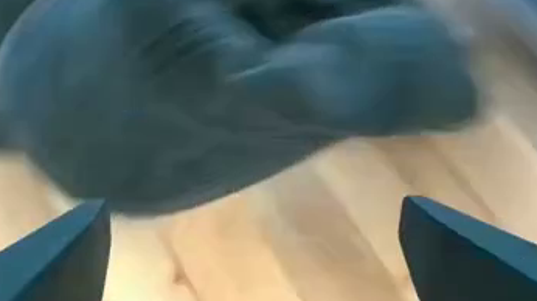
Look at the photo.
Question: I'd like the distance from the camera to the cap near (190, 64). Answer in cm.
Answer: roughly 17.7 cm

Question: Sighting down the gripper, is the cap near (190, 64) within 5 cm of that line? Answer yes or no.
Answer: yes

